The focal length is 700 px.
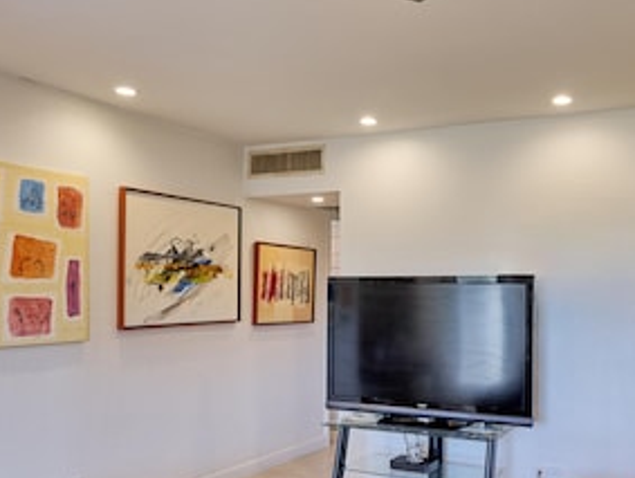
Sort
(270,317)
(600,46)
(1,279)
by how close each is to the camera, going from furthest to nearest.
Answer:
(270,317) > (1,279) > (600,46)

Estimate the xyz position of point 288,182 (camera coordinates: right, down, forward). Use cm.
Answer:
(-19, -39, 505)

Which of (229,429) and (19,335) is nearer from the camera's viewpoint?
(19,335)

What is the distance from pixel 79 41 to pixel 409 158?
86.1 inches

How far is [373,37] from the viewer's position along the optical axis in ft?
9.62

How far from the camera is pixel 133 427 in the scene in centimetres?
423

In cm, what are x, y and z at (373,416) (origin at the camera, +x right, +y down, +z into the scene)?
(36, 110, 423)

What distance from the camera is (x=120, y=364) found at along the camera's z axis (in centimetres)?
417

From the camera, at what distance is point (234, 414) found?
497cm

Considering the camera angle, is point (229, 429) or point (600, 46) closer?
point (600, 46)

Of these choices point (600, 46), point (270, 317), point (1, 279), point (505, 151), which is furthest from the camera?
point (270, 317)

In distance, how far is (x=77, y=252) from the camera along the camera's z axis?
3.92 meters

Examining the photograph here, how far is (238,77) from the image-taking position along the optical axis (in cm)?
356

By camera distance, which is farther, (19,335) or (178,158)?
(178,158)

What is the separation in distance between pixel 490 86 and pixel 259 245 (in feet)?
7.61

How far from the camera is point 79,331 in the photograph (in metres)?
3.91

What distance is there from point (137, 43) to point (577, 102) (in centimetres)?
228

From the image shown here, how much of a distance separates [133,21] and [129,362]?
214 cm

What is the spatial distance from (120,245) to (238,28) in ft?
5.85

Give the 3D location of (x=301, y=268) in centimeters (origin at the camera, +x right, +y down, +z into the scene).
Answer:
(-11, 25, 577)

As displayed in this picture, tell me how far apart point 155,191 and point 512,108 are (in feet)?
7.29

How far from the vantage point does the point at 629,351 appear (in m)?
3.74

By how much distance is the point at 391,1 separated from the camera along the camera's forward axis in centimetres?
256
